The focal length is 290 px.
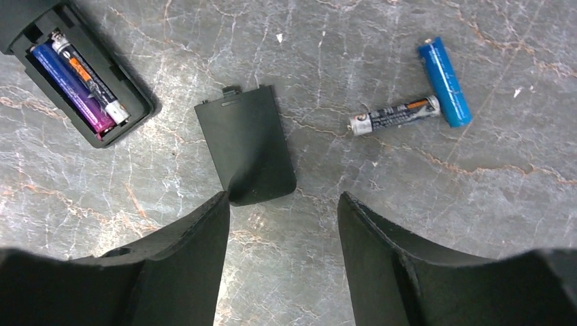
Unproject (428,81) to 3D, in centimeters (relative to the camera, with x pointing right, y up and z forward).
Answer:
(6.8, 4.0, 14.1)

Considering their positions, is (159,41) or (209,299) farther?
(159,41)

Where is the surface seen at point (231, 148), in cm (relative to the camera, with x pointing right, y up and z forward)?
(-2.8, 0.8, 14.8)

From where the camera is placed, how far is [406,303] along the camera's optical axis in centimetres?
6.4

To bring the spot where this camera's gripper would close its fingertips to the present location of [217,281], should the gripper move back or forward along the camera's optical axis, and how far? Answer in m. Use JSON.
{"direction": "back", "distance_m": 0.031}

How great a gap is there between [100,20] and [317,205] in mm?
139

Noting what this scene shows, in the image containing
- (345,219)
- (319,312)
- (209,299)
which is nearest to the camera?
(209,299)

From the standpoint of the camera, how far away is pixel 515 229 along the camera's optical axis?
16.6cm

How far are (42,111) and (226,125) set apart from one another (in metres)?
0.09

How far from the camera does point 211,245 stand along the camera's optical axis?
0.11 metres

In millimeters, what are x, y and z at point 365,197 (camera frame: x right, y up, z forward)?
(43, -19, 160)

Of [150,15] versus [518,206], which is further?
[518,206]

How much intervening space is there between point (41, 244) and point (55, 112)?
8.2 centimetres

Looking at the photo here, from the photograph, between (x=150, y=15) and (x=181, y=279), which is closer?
(x=181, y=279)

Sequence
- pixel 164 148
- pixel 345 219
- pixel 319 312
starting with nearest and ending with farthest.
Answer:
pixel 345 219
pixel 164 148
pixel 319 312

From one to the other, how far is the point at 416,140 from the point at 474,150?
1.25 inches

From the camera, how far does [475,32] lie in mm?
134

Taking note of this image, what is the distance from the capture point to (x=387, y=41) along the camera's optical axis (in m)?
0.14

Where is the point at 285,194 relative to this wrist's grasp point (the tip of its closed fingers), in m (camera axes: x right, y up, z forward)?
(0.001, 0.001, 0.005)

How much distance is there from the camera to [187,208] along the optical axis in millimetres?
163

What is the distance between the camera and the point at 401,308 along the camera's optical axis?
0.218 ft

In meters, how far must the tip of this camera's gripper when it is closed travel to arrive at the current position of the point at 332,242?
0.04

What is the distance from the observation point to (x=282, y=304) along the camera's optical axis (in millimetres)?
183

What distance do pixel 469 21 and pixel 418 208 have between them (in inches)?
3.74

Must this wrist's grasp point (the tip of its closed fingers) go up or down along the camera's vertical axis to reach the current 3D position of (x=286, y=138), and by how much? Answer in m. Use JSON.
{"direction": "up", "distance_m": 0.030}

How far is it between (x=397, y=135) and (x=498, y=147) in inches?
2.12

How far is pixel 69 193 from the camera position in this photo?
0.16 metres
